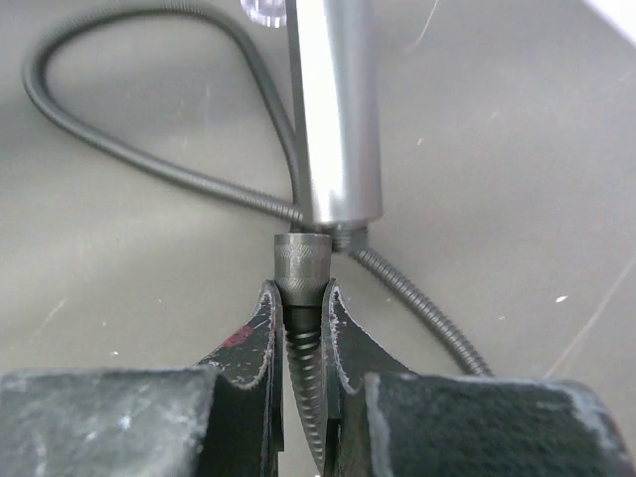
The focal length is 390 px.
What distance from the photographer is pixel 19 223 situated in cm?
27.5

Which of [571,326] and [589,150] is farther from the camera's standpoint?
[589,150]

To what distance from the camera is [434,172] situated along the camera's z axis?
0.328 meters

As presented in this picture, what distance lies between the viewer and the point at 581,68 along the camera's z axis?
41.2cm

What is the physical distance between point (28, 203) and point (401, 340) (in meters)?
0.286

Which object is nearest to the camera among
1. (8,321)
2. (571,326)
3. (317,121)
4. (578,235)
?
(317,121)

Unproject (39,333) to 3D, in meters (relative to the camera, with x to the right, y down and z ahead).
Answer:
(-0.175, 0.058, 0.241)

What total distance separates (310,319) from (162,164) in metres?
0.238

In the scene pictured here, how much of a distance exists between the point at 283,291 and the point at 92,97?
1.008 ft

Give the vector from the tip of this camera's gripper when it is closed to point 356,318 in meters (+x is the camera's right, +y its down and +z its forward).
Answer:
(0.030, 0.032, 0.114)

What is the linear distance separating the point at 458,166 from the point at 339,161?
224 millimetres

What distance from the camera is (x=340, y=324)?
10.4cm

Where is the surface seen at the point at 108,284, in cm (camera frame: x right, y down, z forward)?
(-14.0, 2.9, 26.0)

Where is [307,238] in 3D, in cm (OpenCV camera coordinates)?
(-0.4, -0.1, 13.4)

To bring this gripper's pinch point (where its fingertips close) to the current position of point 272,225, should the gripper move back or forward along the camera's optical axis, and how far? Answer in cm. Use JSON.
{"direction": "forward", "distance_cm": 14.2}

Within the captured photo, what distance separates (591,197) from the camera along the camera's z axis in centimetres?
33.0

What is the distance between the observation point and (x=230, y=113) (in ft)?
1.111

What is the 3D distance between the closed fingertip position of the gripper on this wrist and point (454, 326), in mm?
157

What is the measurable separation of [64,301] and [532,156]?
15.26 inches

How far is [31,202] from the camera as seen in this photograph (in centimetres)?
28.4

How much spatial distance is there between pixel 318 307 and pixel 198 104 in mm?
283

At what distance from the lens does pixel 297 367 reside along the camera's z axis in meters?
0.077

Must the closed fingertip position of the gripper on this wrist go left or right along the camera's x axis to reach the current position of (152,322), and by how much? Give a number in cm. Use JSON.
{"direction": "left", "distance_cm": 10.3}

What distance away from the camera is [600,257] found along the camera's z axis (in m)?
0.302

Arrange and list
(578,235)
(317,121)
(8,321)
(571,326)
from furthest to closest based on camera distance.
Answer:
(578,235) → (571,326) → (8,321) → (317,121)

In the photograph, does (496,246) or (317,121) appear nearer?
(317,121)
